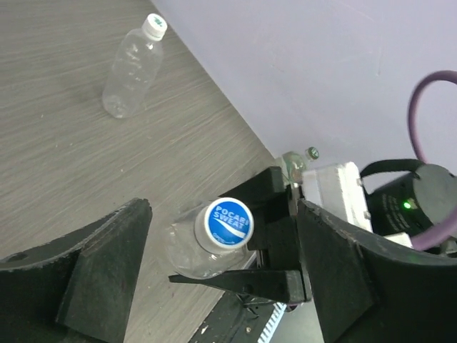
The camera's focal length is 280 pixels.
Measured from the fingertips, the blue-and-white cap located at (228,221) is 1.1 centimeters away.
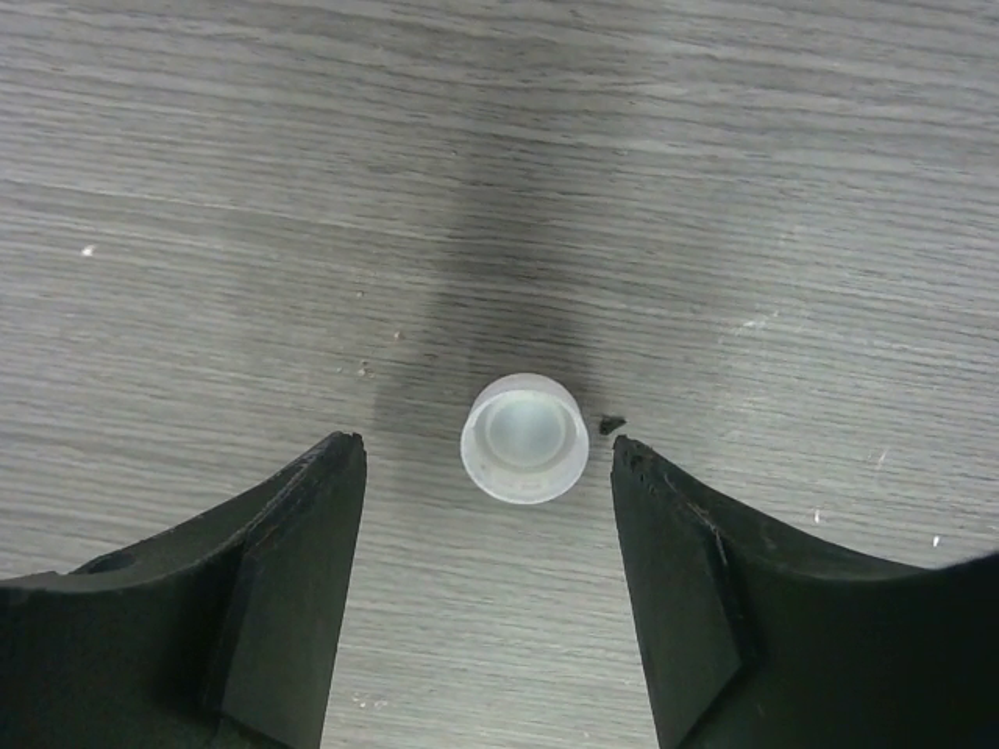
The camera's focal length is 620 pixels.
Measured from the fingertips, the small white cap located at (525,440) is 1.5 centimeters away.
